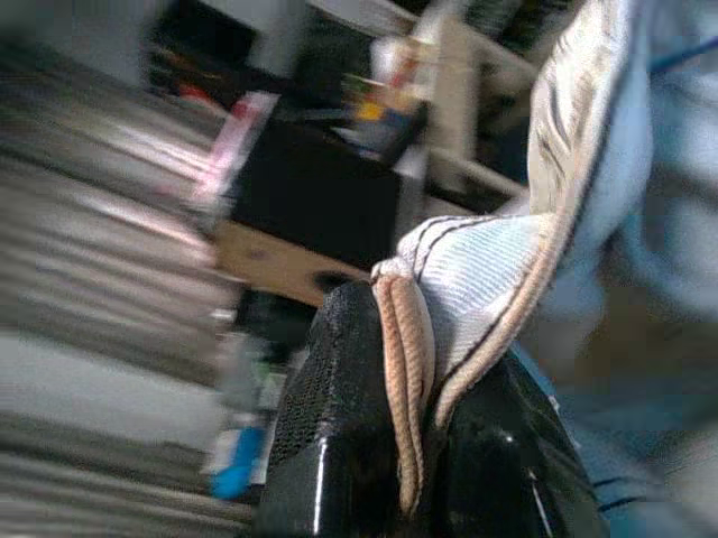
From where this photo was taken, how far away is the pale blue-and-white striped garment located at column 505, row 269?
Answer: 6.8 cm.
Can you tell how far point column 305, row 158 is from the camera?
Answer: 91.6 cm.
